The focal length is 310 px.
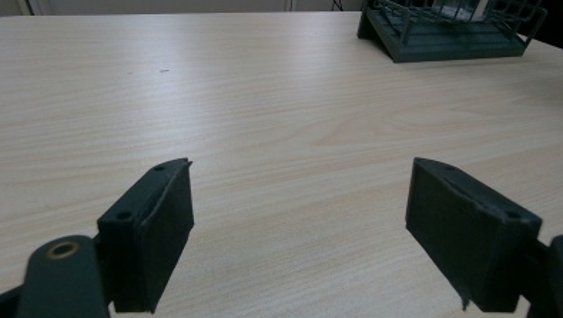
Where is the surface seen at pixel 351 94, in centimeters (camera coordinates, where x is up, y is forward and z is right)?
(6.4, 30.7, 6.9)

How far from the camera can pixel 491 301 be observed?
69mm

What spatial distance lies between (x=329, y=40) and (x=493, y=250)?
0.411 meters

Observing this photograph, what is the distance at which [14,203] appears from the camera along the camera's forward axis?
0.163m

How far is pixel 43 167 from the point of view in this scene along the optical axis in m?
0.186

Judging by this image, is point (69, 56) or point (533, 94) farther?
point (533, 94)

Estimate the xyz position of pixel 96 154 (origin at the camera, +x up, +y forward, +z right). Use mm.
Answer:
(3, 200, -123)

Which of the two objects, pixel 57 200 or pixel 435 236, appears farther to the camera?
pixel 57 200

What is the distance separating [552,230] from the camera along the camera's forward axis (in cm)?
19.3

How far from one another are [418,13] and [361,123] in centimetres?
26.8

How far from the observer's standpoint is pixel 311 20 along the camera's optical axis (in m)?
0.504

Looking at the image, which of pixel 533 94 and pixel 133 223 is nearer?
pixel 133 223

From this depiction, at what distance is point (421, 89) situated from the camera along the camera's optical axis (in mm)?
335

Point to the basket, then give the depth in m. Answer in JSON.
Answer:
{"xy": [448, 26], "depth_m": 0.433}

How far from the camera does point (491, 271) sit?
0.066m

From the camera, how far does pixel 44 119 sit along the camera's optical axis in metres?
0.224

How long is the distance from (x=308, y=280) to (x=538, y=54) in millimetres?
541

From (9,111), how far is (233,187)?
0.188m
